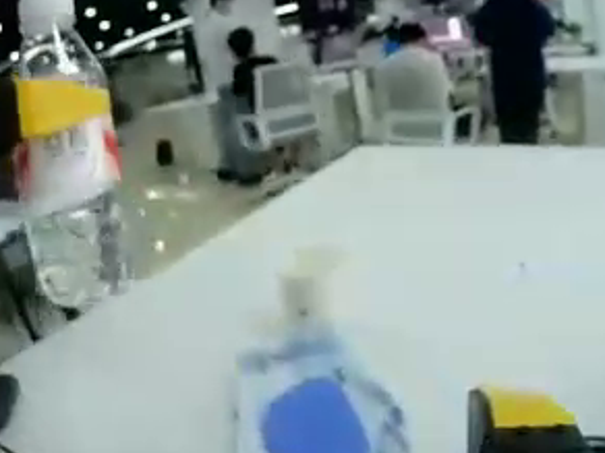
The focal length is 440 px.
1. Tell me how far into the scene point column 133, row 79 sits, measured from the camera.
484.9 centimeters
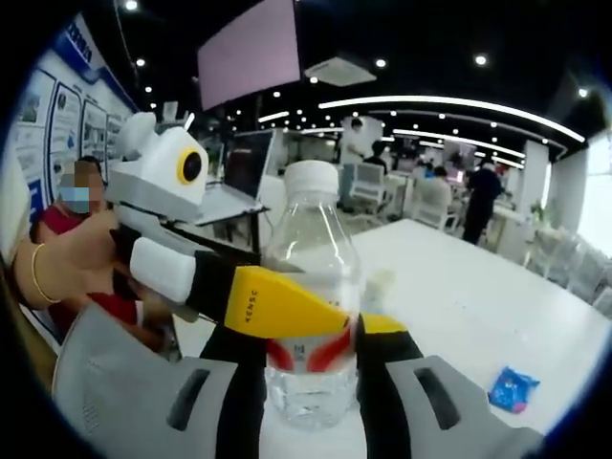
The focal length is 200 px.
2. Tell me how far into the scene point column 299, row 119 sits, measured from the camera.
484.7 centimeters
